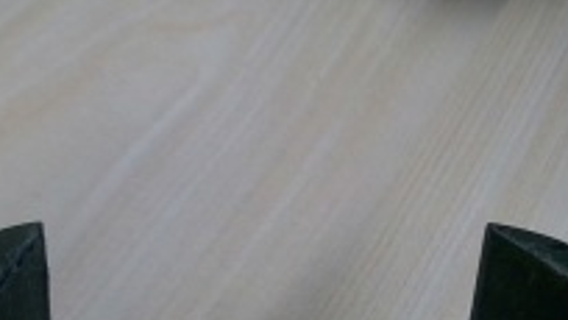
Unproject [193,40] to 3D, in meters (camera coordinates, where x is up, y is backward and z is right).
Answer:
(0.038, -0.195, -0.029)

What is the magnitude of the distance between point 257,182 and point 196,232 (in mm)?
24

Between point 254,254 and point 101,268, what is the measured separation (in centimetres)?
4.0

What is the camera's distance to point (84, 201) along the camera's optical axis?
157mm

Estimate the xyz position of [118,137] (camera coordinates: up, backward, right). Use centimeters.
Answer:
(0.6, -17.0, -4.8)

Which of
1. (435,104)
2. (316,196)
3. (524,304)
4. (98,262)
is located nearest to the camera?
(524,304)

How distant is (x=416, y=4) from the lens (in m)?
0.222

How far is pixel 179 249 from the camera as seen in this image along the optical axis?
0.154 metres

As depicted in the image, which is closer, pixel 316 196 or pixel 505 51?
pixel 316 196

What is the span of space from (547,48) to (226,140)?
0.386 feet

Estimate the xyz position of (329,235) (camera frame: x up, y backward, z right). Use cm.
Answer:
(-2.1, -16.5, 1.2)

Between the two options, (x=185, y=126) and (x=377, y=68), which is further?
(x=377, y=68)

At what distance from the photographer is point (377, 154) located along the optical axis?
0.599 ft

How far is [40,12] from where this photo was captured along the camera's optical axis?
19.1 cm

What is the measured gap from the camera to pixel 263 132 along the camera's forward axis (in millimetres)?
180

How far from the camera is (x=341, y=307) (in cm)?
15.4

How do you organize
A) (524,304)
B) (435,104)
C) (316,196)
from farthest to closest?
(435,104)
(316,196)
(524,304)

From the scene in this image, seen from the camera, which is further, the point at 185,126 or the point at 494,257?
the point at 185,126

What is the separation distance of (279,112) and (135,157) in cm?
4.6

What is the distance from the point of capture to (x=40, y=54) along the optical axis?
0.182 m

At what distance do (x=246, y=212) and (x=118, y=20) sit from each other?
79mm

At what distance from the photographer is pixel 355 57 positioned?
0.203 meters

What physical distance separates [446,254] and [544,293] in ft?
0.272
